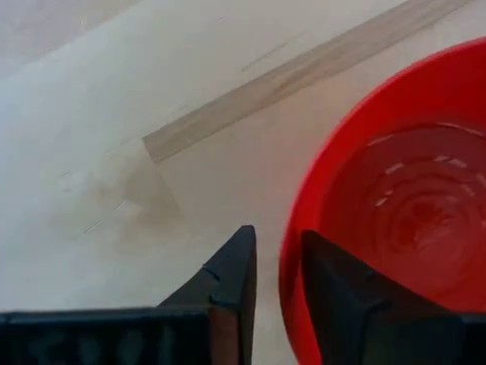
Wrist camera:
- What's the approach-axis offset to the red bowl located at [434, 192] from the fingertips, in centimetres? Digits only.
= 1.9
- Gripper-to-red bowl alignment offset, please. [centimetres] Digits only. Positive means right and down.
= (+5.9, -1.1)
